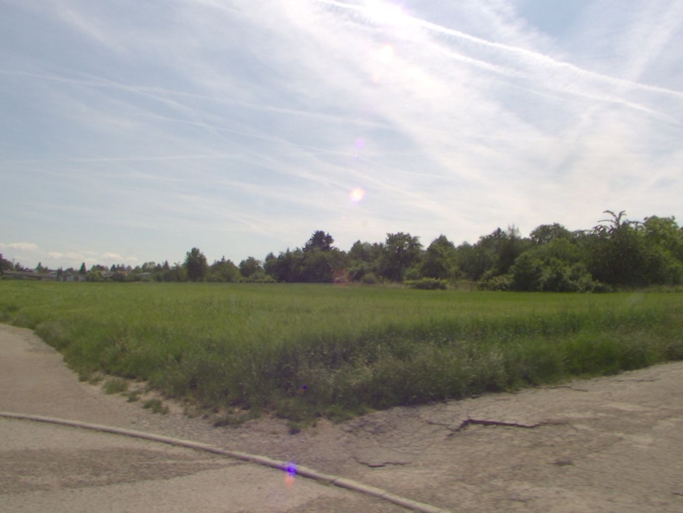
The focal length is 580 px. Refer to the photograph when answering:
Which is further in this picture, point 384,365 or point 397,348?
point 397,348

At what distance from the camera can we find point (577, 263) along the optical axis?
76629 millimetres

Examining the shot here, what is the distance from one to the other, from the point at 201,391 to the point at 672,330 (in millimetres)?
9822

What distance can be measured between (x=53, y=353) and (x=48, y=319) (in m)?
8.33

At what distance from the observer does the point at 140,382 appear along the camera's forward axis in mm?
9125

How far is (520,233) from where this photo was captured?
80.5 meters

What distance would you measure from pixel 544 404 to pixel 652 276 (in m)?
69.1

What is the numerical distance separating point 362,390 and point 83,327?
1043 cm

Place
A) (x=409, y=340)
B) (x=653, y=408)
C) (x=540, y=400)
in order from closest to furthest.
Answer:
(x=653, y=408) < (x=540, y=400) < (x=409, y=340)

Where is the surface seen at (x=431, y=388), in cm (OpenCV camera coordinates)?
(112, 158, 712)

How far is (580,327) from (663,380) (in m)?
2.61

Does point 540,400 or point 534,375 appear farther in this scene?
point 534,375

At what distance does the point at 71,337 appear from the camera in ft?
48.7

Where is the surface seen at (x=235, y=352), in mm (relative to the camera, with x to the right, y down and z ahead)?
(-1564, 1355, 8331)

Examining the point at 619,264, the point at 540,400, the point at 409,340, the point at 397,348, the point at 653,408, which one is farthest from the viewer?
the point at 619,264

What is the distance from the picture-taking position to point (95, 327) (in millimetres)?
14938

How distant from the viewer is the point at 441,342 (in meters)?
8.36

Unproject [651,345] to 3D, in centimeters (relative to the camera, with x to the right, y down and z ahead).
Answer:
(558, 155, 1053)

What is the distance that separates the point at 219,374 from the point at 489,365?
3732mm

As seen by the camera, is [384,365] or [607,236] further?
[607,236]

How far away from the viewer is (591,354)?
973cm

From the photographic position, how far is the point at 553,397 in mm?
7343

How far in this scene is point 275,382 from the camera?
7.23 metres
